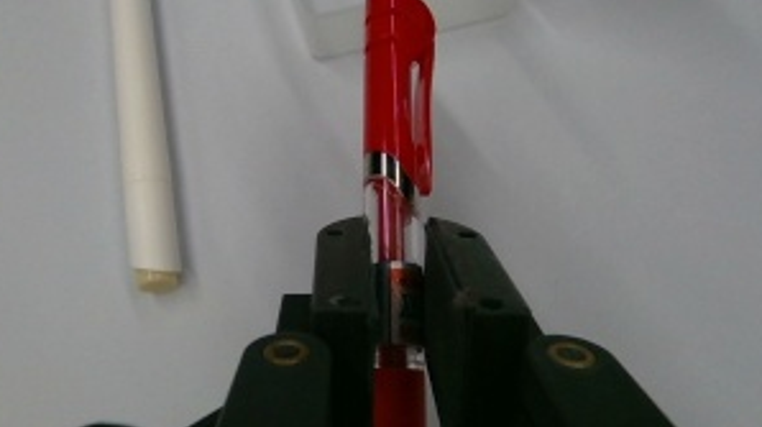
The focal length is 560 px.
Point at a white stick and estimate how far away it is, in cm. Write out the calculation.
Location: (141, 126)
Edge pixels: (119, 105), (162, 101)
Apparent size = √((162 - 119)² + (105 - 101)²) = 43 px
Real size ≈ 1.2 cm
Distance = focal length · real size / apparent size = 560 · 1.2 / 43 = 15.6 cm
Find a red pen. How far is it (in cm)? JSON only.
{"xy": [397, 14], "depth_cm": 10.4}
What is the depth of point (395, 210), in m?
0.09
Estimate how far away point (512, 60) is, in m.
0.18
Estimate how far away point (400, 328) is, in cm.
8.6
